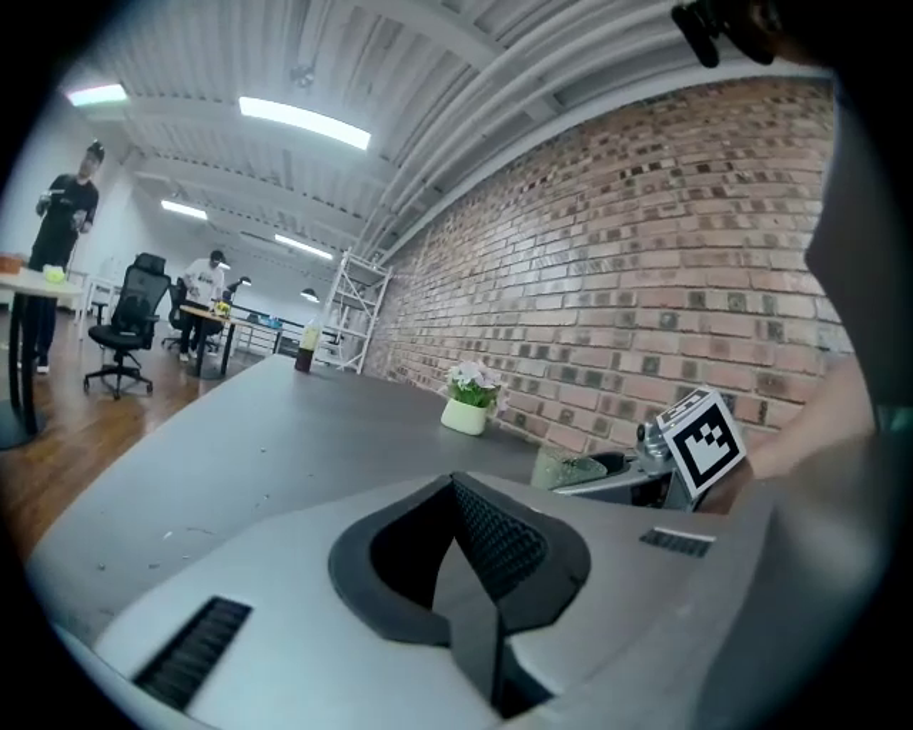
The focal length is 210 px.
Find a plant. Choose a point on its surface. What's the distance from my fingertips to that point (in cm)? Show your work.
Where the fingertips would meet: at (470, 461), depth: about 11.0 cm
Plant: at (474, 384), depth: about 57.3 cm
Forward = object depth - fingertip depth = 57.3 - 11.0 = 46.3 cm
Right of the fingertips: about 4.1 cm
Down from the fingertips: about 0.5 cm
Total distance = sqrt(forward^2 + right^2 + down^2) = sqrt(46.3^2 + 4.1^2 + 0.5^2) = 46.5 cm
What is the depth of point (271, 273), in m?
3.824
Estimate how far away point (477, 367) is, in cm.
61.4
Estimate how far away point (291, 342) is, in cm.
442.3
